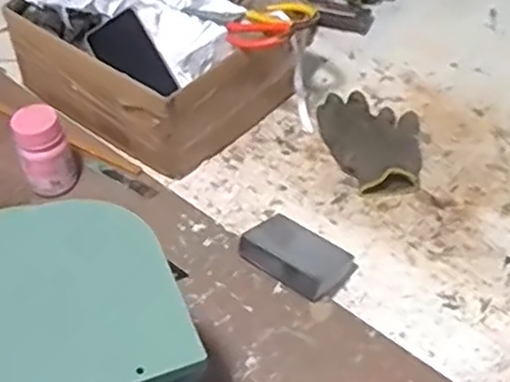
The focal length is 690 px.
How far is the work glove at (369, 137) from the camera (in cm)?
84.2
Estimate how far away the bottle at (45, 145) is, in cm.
78.5
